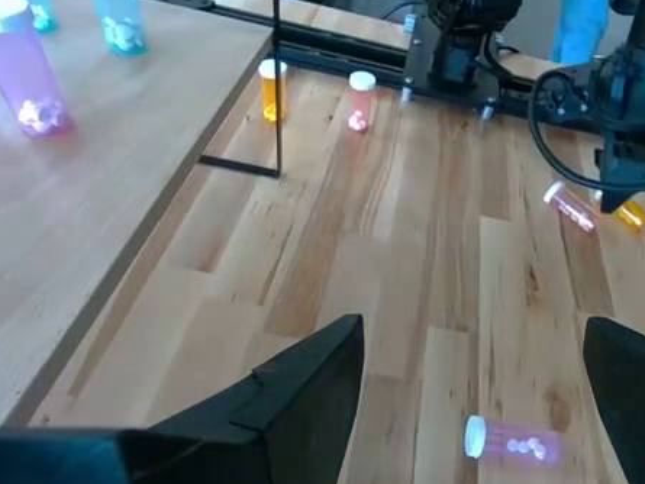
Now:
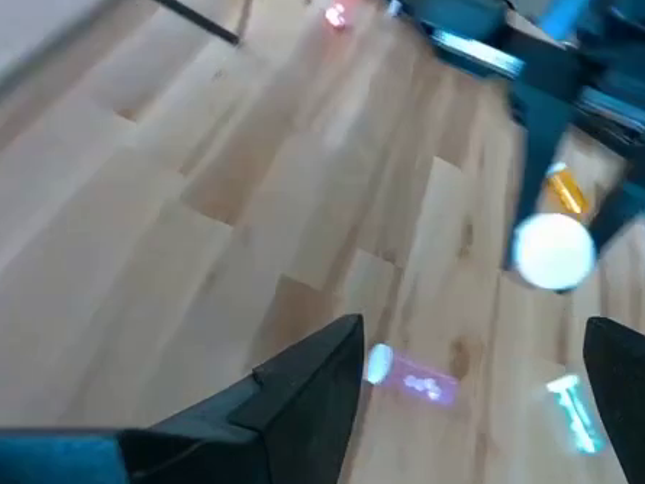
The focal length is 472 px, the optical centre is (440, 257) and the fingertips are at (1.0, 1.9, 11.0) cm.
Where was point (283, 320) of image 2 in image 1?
[376, 417]
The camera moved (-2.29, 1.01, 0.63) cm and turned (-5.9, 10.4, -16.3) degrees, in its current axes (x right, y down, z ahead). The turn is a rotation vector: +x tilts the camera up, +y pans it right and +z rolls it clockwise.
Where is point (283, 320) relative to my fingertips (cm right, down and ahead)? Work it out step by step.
Match in image 1: (376, 417)
Lens distortion: small
Corrected for the turn = (376, 417) rotated by (5.9, -10.4, 16.3) degrees = (252, 335)
Shift in x = 252 − 283 = -31 px
Pixels from centre = 252 − 440 = -188 px
Depth = (focal length × move right − pixels from centre × move ahead) ÷ shift = (472 × (-2.29) − (-188) × 0.63) ÷ (-31) = (-1080.88 − (-118.44)) ÷ (-31) = -962.44 ÷ (-31) = 31.0 cm
Right of the camera = (x − centre x) × depth ÷ focal length = (283 − 440) × 31.0 ÷ 472 = -10.3 cm
Down from the camera = (y − centre y) × depth ÷ focal length = (320 − 257) × 31.0 ÷ 472 = 4.1 cm
From the fingertips = (right, down, depth) − fingertips = (-10.3, 4.1, 31.0) − (1.0, 1.9, 11.0) = (-11.3, 2.2, 20.0) cm
Would the fingertips close on that exact spot? no
